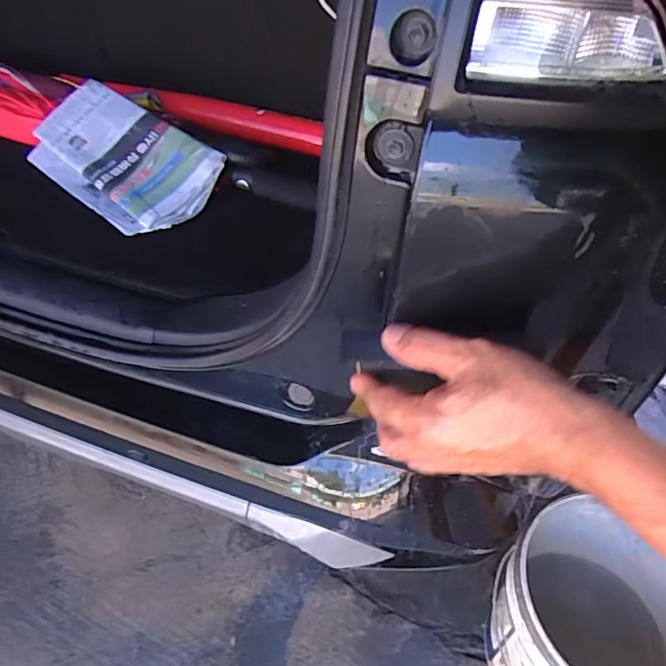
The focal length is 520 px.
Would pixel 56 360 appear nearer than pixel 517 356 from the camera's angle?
No

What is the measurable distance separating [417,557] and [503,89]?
0.542 m

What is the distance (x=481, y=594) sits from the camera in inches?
40.64

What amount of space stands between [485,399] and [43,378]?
51.5 cm

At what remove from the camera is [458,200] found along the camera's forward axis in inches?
11.72

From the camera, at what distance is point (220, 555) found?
107.9 centimetres

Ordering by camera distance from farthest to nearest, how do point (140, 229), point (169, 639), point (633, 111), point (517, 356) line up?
point (169, 639) > point (140, 229) > point (517, 356) > point (633, 111)

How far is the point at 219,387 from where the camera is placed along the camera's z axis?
561mm

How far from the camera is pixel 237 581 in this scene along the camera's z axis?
1.052m

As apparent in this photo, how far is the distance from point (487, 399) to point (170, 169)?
57.5 cm

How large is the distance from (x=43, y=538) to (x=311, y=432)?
3.036ft

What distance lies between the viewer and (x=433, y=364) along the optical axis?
1.056ft

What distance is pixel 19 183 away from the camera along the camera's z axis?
0.732 meters

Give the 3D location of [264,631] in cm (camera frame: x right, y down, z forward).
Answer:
(-13.0, 57.0, 100.1)

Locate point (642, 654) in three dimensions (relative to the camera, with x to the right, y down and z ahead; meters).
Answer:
(0.513, 0.533, 0.869)

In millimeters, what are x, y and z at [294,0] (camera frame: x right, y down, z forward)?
(-54, -473, 746)

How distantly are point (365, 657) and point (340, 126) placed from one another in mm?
975

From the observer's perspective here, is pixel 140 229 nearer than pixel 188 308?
No

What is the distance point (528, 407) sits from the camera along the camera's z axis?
0.929 feet

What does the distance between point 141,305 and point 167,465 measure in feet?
0.620

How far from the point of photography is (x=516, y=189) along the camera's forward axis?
28.7cm

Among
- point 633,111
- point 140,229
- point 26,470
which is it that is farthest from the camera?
point 26,470

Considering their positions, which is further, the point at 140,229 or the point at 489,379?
the point at 140,229
